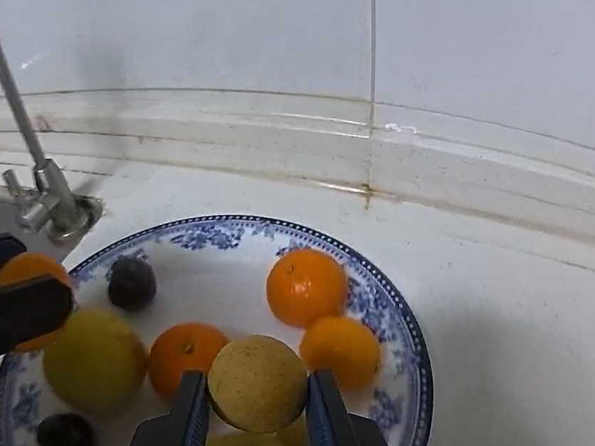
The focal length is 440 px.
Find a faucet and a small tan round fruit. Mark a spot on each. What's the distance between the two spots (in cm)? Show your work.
Faucet: pixel (49, 206), depth ~ 30.0 cm
Small tan round fruit: pixel (256, 379), depth ~ 11.0 cm
Difference in the image plane ~ 17.0 cm
Depth difference = 30.0 - 11.0 = 19.0 cm
Distance = sqrt(difference in the image plane**2 + depth difference**2) = sqrt(17.0**2 + 19.0**2) = 25.5 cm
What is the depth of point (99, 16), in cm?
28.7
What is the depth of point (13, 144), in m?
0.41
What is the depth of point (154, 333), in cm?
22.7
